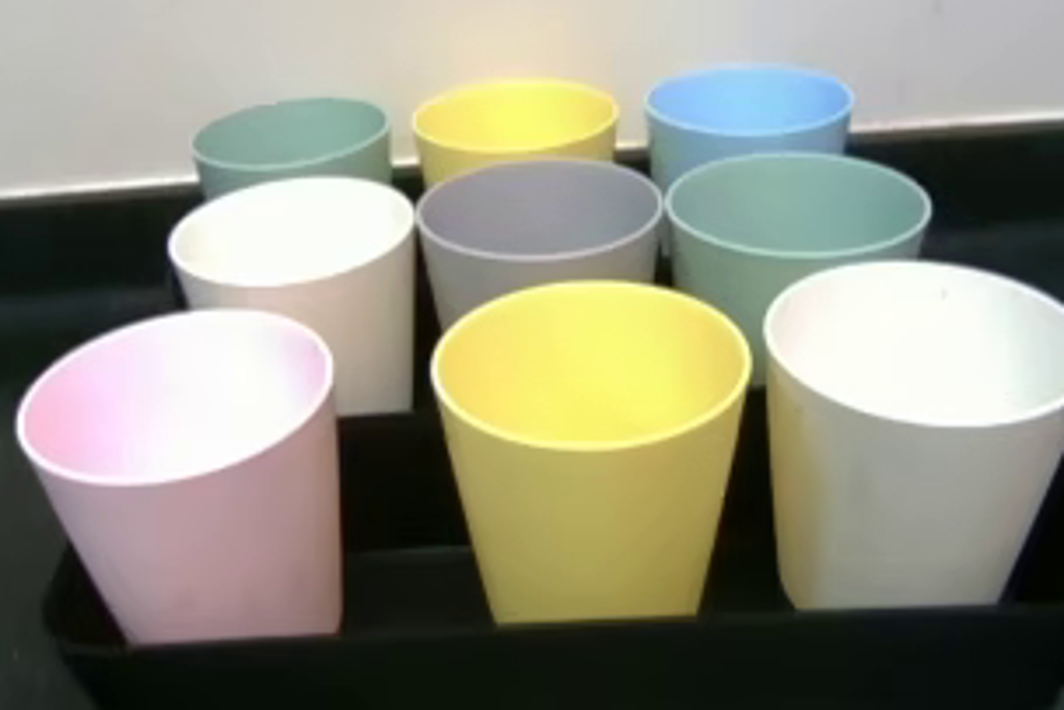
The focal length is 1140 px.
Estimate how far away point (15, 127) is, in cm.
53.4
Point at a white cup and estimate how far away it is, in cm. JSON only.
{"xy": [932, 358], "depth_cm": 31.8}
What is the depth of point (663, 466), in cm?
26.3
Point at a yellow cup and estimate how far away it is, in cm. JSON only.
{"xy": [589, 368], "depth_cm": 32.0}
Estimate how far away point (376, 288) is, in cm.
36.0
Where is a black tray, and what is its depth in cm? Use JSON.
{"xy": [418, 673], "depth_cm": 28.4}
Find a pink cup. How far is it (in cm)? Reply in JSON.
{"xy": [176, 417], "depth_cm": 32.3}
